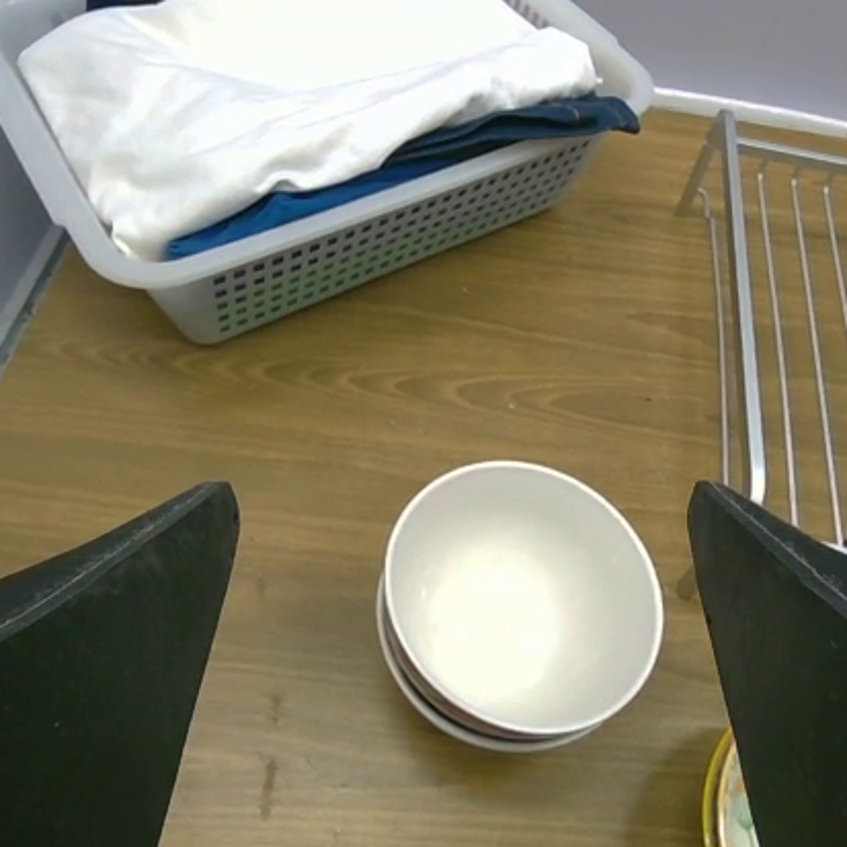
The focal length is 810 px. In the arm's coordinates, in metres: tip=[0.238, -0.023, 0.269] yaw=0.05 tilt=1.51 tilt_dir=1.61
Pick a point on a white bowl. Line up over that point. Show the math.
White bowl: at (523, 603)
Going straight down, the gripper lands at: (410, 784)
Offset right in the picture ≈ 0.048 m
Offset up in the picture ≈ 0.074 m
Picture right, in the arm's axes = (cos(yaw), sin(yaw)) = (cos(0.05), sin(0.05)) = (0.999, 0.050)
Picture up, in the arm's axes = (-sin(yaw), cos(yaw)) = (-0.050, 0.999)
Move = offset right * picture right + offset up * picture up = 0.048 * (0.999, 0.050) + 0.074 * (-0.050, 0.999) = (0.044, 0.076) m
Target = tip + move = (0.238, -0.023) + (0.044, 0.076) = (0.282, 0.053) m
Length of the move = sqrt(0.044^2 + 0.076^2) = 0.088 m
Lined up before moving (within 0.02 m)? 0.088 >= 0.02, so no
